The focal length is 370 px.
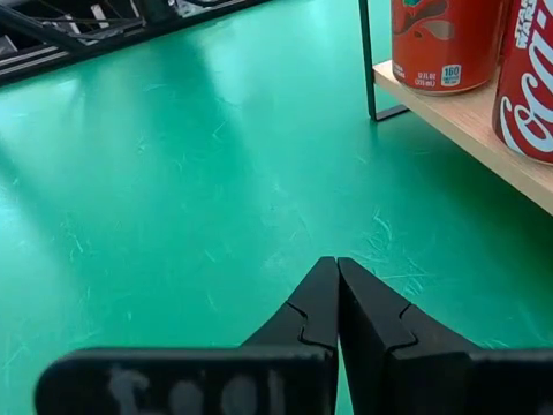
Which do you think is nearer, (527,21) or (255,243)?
(527,21)

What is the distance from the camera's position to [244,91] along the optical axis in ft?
1.33

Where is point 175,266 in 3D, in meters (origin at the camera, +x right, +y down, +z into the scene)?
(-0.062, 0.037, 0.236)

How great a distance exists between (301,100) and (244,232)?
6.74 inches

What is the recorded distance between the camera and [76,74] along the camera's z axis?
583 millimetres

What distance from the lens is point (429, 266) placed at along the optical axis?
0.19m

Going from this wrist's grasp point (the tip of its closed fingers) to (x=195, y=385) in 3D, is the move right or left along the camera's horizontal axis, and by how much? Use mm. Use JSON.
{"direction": "left", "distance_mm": 26}

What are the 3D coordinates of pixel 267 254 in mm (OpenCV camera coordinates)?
(-5, 28, 226)

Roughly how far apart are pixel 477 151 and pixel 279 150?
15.4 centimetres

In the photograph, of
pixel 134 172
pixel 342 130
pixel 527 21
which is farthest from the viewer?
pixel 134 172

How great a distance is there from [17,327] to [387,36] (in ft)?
1.44

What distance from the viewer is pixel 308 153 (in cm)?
29.4

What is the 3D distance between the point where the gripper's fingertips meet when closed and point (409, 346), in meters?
0.05

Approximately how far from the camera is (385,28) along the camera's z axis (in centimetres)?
44.7

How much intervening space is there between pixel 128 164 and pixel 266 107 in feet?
0.45

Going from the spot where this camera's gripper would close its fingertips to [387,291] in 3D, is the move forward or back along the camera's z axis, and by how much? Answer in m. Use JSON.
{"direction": "back", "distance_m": 0.028}

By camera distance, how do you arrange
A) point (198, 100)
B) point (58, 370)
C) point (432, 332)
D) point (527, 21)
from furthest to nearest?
point (198, 100) → point (527, 21) → point (432, 332) → point (58, 370)

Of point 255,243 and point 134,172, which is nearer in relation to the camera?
point 255,243

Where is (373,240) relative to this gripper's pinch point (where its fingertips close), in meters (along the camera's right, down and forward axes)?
(0.038, 0.000, 0.105)

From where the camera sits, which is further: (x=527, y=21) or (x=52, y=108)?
(x=52, y=108)

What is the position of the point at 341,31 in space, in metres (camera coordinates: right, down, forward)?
(0.083, -0.222, 0.469)

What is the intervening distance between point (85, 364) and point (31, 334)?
23.2 cm

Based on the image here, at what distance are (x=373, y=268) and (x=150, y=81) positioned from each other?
1.342 ft

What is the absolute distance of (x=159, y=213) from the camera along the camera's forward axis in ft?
0.92

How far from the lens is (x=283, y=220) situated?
244mm

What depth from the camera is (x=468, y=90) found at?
22.3cm

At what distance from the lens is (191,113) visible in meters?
0.40
